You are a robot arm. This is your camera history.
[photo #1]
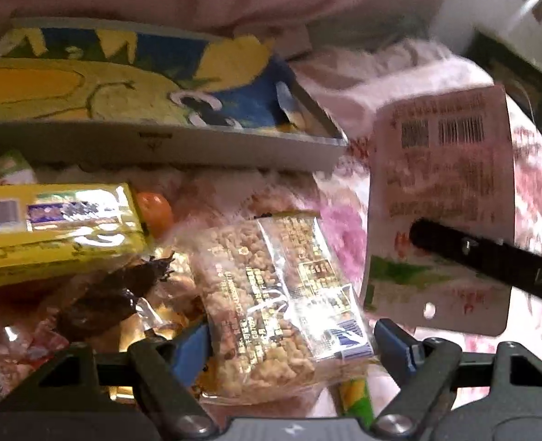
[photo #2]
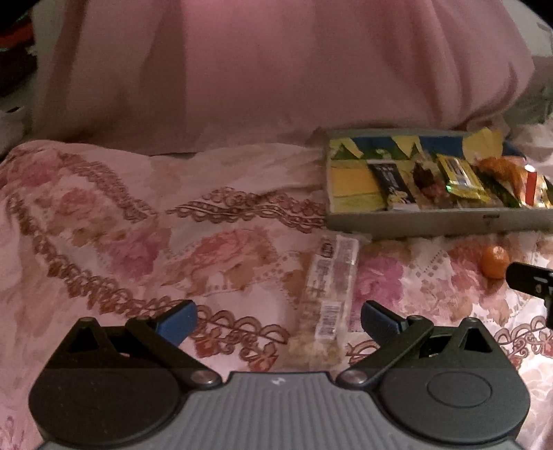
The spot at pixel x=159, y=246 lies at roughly 31 cm from the camera.
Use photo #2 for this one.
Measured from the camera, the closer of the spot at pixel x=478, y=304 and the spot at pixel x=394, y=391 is the spot at pixel x=394, y=391.
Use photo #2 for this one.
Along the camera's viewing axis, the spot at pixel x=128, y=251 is 31 cm out.
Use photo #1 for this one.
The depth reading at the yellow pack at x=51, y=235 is 14 cm.
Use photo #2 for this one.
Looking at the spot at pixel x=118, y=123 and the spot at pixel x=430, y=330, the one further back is the spot at pixel x=118, y=123.
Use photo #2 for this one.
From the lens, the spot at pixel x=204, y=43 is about 45 cm away.
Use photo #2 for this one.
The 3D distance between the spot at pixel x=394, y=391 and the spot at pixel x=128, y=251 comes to 35 cm.
